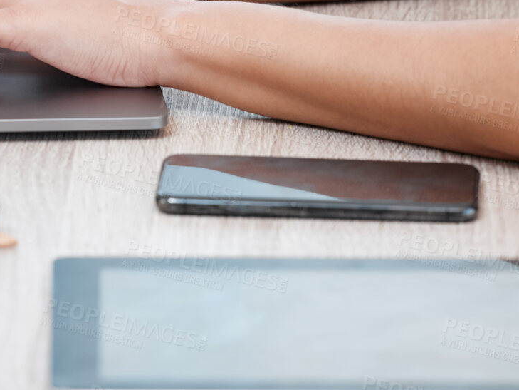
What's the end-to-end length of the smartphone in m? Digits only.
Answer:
0.15
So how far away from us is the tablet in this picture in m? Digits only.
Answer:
0.78
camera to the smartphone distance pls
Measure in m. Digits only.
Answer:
0.88
